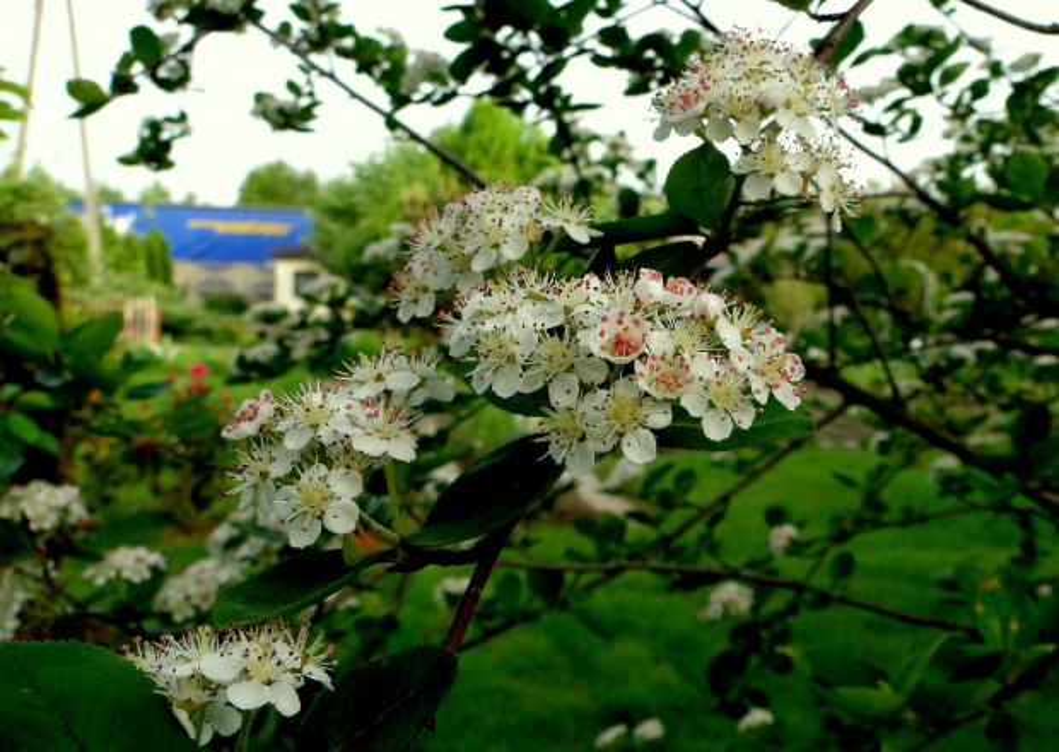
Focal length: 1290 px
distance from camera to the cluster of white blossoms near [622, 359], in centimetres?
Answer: About 22.7 centimetres
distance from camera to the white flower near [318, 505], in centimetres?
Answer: About 23.5 centimetres
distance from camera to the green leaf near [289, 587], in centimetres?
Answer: About 22.9 centimetres
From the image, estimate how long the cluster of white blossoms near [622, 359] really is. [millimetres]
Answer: About 64 millimetres
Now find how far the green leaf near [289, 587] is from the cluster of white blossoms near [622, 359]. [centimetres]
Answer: About 7.2 centimetres
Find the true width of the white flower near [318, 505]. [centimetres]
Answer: About 1.6 centimetres
